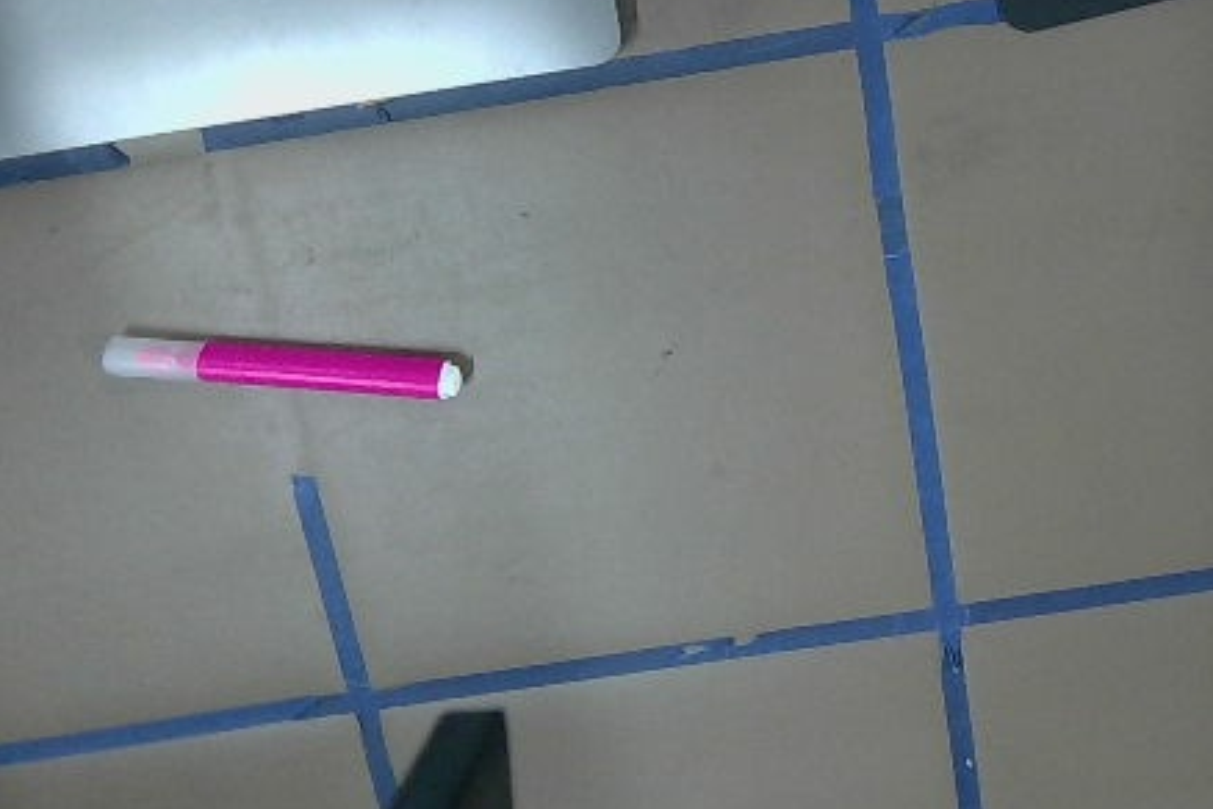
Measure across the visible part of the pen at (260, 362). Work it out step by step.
Actual span ≈ 14.2 cm
Edge pixels: (104, 351), (468, 378)
Span in pixels = √((468 − 104)² + (378 − 351)²) = 365 px
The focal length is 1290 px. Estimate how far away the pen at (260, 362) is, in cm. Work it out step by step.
Depth = focal length × actual span ÷ span in pixels = 1290 × 14.2 ÷ 365 = 50.2 cm
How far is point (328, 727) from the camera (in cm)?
54.2
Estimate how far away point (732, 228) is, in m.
0.491
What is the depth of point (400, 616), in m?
0.530
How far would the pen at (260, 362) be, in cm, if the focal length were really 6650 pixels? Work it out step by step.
Depth = focal length × actual span ÷ span in pixels = 6650 × 14.2 ÷ 365 = 258.7 cm
